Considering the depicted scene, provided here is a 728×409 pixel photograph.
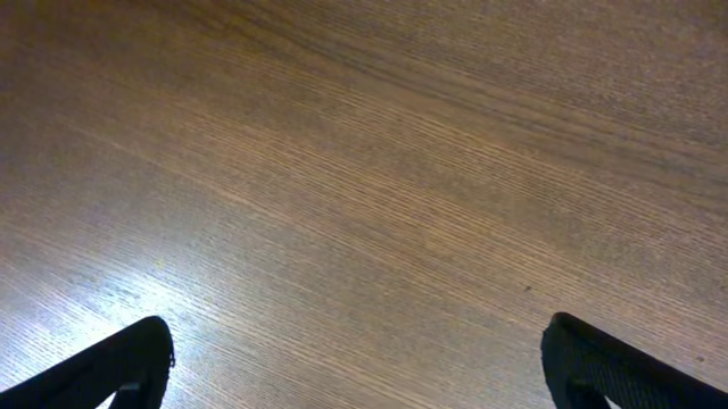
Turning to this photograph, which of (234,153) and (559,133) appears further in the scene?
(234,153)

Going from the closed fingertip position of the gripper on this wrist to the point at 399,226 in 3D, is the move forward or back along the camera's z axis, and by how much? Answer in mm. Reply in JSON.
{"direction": "forward", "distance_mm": 133}

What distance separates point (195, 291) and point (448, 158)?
186mm

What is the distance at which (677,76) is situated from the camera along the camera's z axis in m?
0.214

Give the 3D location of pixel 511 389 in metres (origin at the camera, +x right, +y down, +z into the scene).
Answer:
(0.085, 0.107, 0.214)

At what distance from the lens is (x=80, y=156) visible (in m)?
0.262

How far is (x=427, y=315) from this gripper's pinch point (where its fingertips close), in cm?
13.7

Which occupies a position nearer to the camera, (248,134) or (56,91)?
(248,134)

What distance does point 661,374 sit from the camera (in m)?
0.064

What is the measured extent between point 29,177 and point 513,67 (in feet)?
1.129

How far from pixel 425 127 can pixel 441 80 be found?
0.032 m

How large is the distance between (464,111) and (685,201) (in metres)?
0.135

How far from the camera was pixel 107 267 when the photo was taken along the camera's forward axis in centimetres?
25.3

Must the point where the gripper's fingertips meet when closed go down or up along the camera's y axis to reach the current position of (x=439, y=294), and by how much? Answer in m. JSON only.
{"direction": "down", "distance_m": 0.020}

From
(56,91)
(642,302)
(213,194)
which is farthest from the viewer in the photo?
(56,91)

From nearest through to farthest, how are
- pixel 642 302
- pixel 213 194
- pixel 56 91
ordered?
pixel 642 302
pixel 213 194
pixel 56 91

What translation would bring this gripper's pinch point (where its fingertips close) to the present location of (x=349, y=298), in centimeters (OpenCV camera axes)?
(-0.9, 2.4, 13.4)

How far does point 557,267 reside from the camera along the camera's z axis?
215 millimetres

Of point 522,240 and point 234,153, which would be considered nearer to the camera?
point 522,240

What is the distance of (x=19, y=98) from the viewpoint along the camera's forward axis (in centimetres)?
27.2

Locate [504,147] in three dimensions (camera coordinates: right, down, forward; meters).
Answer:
(0.084, -0.035, 0.224)

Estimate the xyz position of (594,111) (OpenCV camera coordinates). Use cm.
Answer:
(13.6, -5.6, 21.8)

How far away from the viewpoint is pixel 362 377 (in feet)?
0.739

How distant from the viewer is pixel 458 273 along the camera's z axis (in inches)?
8.74

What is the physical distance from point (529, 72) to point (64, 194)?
32.6 cm

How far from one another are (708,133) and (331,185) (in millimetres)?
221

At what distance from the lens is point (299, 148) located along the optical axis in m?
0.241
